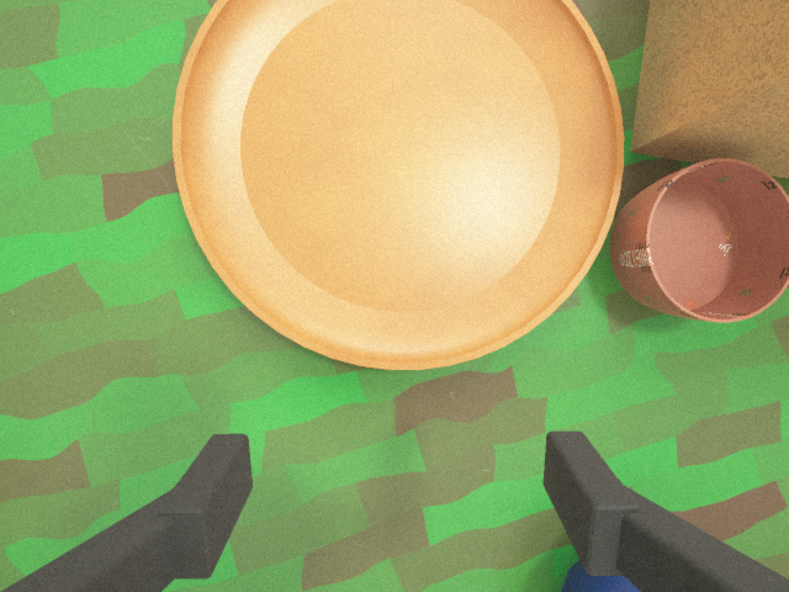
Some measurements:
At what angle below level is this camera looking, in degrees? approx. 85 degrees
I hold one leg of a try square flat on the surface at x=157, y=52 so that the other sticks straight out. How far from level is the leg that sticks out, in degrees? approx. 90 degrees
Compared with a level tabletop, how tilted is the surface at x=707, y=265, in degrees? approx. 0 degrees
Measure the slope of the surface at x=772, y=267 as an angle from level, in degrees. approx. 87 degrees
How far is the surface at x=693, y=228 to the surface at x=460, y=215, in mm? approx. 93 mm
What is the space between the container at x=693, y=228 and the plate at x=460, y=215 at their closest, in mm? approx. 5 mm
